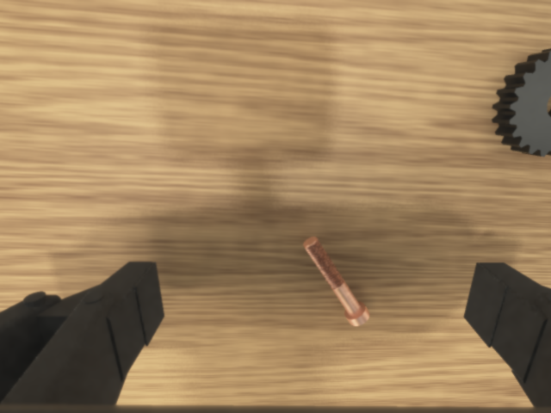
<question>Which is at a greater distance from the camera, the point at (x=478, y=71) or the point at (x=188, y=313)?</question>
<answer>the point at (x=188, y=313)</answer>
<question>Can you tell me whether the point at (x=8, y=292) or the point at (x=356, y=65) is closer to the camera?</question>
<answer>the point at (x=356, y=65)</answer>
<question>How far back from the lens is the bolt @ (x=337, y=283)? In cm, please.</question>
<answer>11.5 centimeters</answer>
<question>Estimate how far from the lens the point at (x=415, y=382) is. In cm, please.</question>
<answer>14.2 centimeters</answer>
